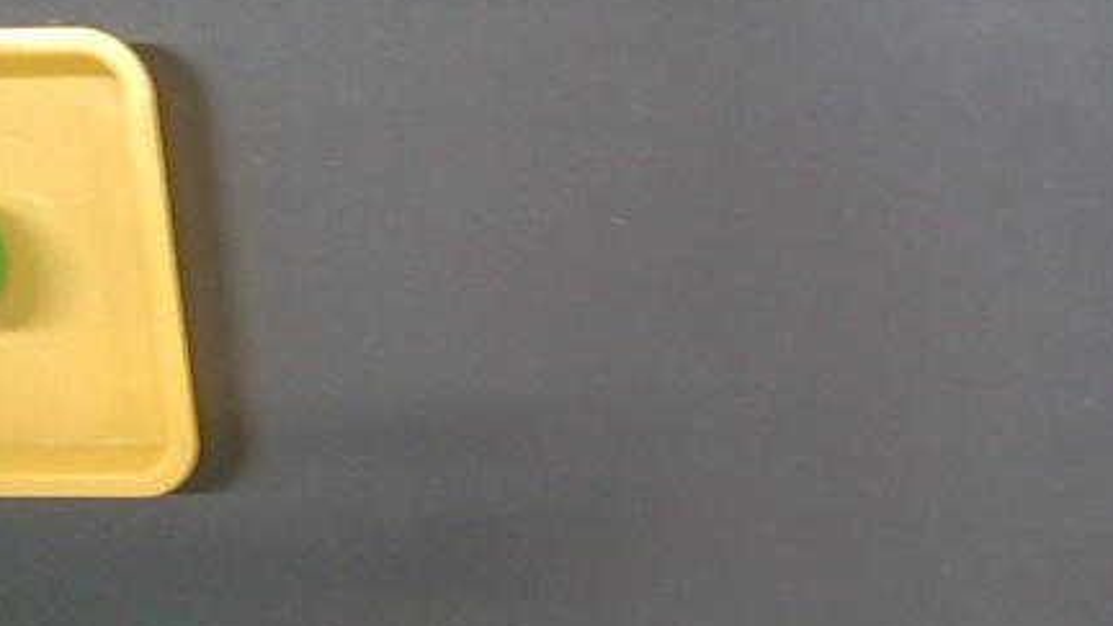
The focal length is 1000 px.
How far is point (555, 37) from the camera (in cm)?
54.5
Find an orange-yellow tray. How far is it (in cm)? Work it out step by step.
Position in the image: (55, 392)
Endpoints: (33, 29), (33, 493)
Apparent size = 493 − 29 = 464 px
True size ≈ 26.6 cm
Distance from the camera = focal length × true size ÷ apparent size = 1000 × 26.6 ÷ 464 = 57.3 cm
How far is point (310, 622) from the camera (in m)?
0.63
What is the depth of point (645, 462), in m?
0.60
